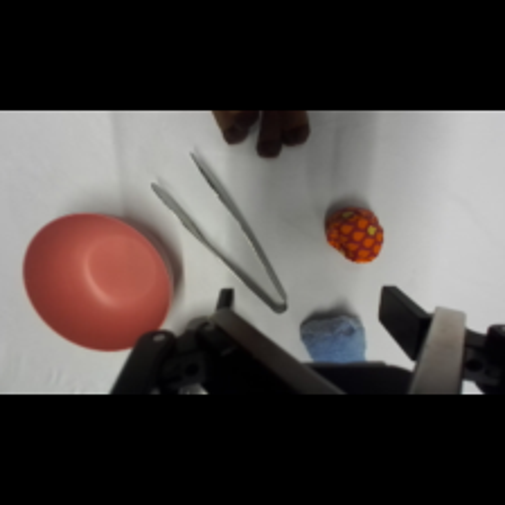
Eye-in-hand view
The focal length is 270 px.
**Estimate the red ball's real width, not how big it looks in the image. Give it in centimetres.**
5.7 cm

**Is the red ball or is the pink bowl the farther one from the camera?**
The pink bowl

